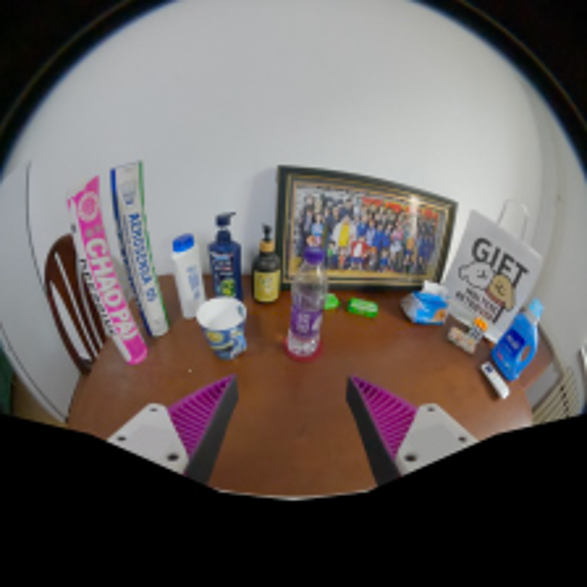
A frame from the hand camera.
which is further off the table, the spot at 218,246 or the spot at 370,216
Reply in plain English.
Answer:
The spot at 370,216 is higher.
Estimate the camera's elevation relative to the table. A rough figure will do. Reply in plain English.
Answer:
It's 0.39 meters up.
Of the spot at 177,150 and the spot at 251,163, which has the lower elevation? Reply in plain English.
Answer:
The spot at 251,163 is lower.
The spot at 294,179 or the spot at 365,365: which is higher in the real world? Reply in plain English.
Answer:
It's the spot at 294,179.
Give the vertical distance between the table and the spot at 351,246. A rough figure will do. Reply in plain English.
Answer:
It's 0.14 meters up.
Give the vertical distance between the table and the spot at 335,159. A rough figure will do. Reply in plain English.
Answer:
Its height is 0.38 meters.
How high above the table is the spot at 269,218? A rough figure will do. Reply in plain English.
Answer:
Its height is 0.18 meters.
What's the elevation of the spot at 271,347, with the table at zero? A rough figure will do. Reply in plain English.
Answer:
It's 0.00 meters up.
